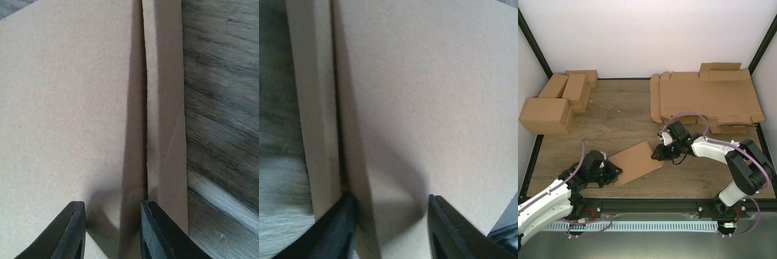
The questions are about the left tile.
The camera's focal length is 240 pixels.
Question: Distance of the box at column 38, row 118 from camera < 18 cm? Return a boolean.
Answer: true

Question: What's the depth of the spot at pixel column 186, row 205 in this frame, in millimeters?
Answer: 118 mm

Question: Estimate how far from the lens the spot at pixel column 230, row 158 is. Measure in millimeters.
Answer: 110 mm

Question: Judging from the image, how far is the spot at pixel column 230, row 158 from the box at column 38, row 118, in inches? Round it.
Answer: 4 in

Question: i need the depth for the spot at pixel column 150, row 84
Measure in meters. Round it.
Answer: 0.10 m

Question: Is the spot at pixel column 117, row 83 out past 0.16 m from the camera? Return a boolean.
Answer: false

